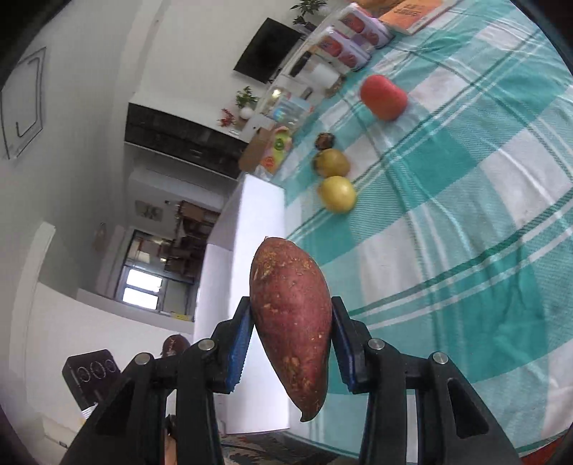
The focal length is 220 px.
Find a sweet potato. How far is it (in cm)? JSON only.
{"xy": [291, 306], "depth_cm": 9.2}
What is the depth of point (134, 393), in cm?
4.7
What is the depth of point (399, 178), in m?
0.228
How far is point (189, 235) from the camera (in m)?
4.189
